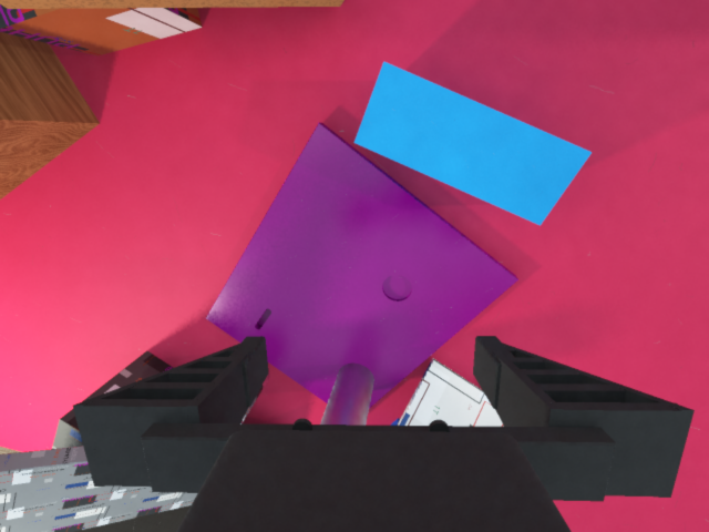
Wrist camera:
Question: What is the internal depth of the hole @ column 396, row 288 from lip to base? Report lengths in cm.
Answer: 0.3

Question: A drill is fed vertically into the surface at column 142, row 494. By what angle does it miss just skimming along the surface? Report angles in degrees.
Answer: 52

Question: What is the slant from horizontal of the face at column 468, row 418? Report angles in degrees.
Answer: 39

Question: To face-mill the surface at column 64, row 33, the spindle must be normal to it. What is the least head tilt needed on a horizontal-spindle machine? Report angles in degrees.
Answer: 0

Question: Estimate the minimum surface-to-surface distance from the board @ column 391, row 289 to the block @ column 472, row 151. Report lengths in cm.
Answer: 1.0

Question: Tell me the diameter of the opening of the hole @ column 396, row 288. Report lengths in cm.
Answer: 2.2

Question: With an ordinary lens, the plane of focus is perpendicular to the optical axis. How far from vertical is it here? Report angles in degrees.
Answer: 65

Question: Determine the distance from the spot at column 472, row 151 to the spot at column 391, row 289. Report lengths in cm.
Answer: 12.0

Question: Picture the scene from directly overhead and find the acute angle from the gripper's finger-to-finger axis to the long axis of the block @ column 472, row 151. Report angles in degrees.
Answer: 24

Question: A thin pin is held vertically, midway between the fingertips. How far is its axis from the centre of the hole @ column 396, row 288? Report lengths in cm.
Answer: 1.8

